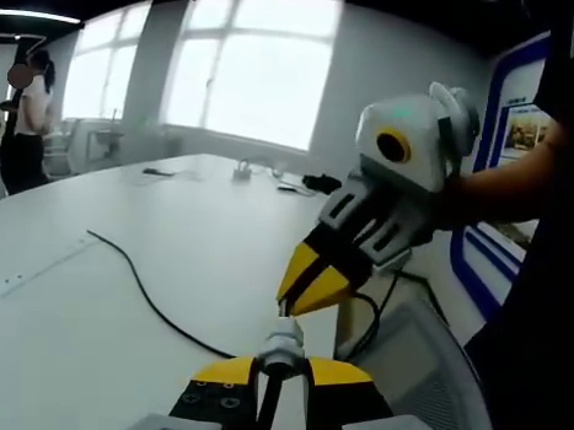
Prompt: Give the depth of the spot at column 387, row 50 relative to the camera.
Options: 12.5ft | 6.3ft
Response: 6.3ft

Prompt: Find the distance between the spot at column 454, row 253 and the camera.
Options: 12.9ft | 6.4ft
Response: 6.4ft

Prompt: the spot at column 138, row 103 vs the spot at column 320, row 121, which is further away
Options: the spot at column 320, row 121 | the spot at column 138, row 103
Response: the spot at column 138, row 103

